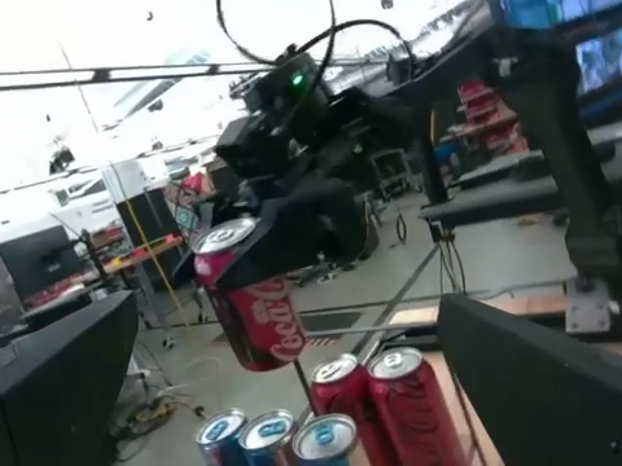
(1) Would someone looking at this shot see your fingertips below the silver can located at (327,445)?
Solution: Nope.
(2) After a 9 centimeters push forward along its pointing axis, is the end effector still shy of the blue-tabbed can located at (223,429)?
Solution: Yep
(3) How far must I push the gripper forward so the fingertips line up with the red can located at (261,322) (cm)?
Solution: Approximately 19.4 centimeters.
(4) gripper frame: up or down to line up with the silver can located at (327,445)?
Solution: In gripper coordinates, pointing straight at the silver can located at (327,445) requires the gripper to move down.
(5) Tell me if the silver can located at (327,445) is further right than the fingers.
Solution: Yep
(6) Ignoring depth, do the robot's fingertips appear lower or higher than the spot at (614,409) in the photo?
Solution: In the photo, the robot's fingertips appear higher than the spot at (614,409).
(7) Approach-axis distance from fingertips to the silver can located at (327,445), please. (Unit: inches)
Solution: Around 5.8 inches forward.
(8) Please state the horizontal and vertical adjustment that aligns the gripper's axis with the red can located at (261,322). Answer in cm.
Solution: The in-plane displacement from the gripper axis to the red can located at (261,322) amounts to 0.3 centimeters left and 12.3 centimeters down.
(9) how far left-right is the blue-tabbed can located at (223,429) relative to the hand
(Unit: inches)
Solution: Roughly 1.5 inches left for the blue-tabbed can located at (223,429).
